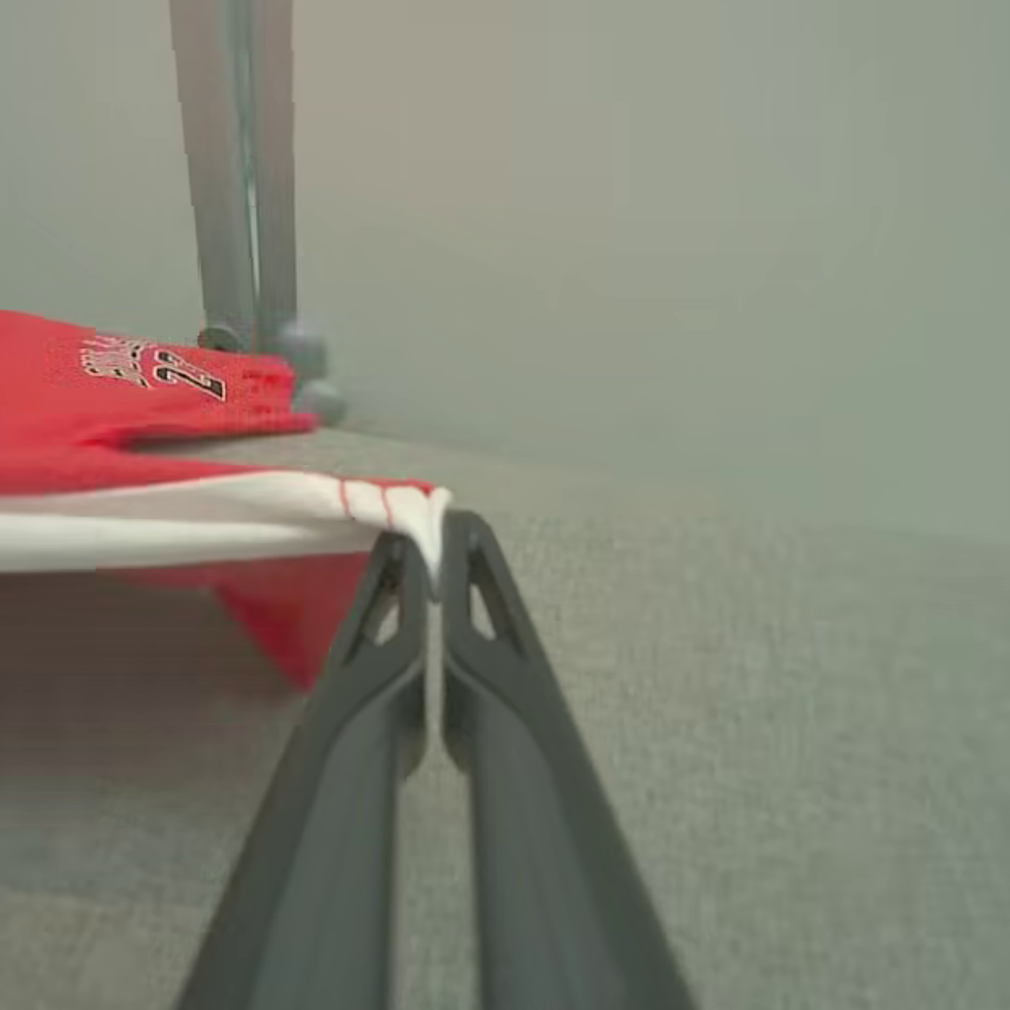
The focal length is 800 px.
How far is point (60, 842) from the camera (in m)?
0.179
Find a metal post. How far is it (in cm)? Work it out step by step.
Position in the image: (239, 138)
Edge pixels: (186, 165), (294, 154)
Size in pixels = √((294 − 186)² + (165 − 154)²) = 109 px
Physical size ≈ 7.7 cm
Distance from the camera = focal length × physical size ÷ size in pixels = 800 × 7.7 ÷ 109 = 56.5 cm
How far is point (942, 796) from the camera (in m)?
0.214
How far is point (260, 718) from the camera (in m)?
0.208
